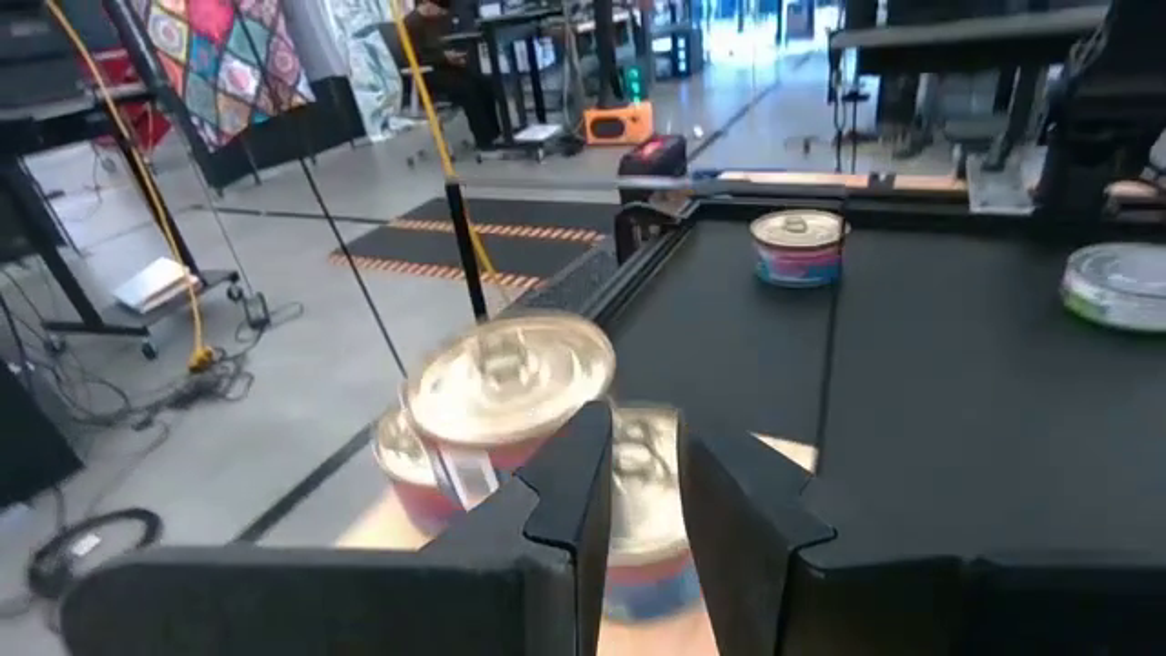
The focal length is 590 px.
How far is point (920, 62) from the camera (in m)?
0.900
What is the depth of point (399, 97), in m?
5.662
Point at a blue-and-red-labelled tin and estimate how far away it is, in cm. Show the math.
Position in the image: (795, 234)
Edge pixels: (755, 248), (840, 248)
Size in pixels = 840 − 755 = 85 px
True size ≈ 7.4 cm
Depth = focal length × true size / size in pixels = 590 × 7.4 / 85 = 51.4 cm
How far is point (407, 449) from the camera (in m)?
0.278
